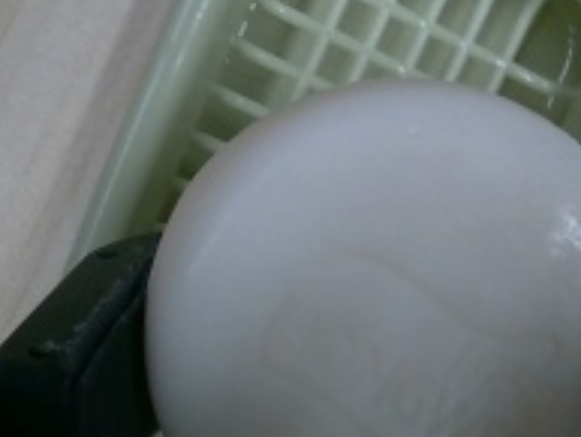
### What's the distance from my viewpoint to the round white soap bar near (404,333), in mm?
Roughly 72 millimeters.

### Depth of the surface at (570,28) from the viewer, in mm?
It's 136 millimeters away.

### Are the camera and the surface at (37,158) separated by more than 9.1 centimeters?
Yep.

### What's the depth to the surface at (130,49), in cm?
Close to 15 centimeters.

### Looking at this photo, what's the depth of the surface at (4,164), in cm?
It's 15 centimeters away.

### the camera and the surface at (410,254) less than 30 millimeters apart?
Nope.

